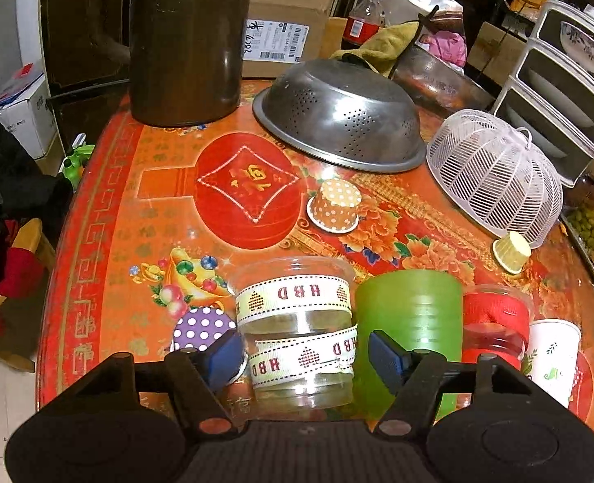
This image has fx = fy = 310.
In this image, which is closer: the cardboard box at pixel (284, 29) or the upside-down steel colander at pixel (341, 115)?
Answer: the upside-down steel colander
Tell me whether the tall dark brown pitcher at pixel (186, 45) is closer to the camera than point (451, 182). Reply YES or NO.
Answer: YES.
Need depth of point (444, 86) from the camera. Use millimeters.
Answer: Maybe 502 mm.
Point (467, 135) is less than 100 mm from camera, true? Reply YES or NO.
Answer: NO.
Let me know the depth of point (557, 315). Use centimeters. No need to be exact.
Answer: 27 cm from the camera.
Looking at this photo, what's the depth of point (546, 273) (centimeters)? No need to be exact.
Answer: About 31 cm.
